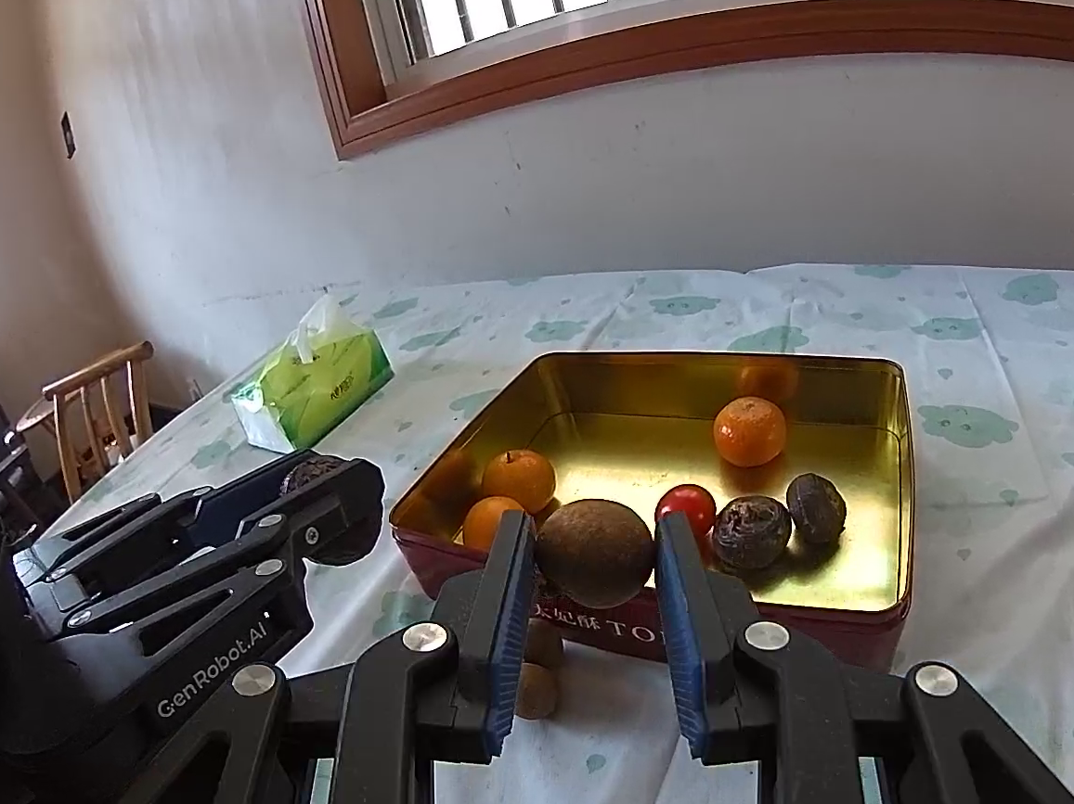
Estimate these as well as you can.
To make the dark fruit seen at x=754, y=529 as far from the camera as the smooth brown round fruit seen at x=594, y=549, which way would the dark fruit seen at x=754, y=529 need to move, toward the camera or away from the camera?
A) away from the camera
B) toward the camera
B) toward the camera

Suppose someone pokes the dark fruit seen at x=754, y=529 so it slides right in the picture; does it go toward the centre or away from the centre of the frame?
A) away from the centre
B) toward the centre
A) away from the centre

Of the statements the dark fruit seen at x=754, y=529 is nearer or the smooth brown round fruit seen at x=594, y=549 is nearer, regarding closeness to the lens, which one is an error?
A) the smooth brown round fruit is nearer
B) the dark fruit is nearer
B) the dark fruit is nearer

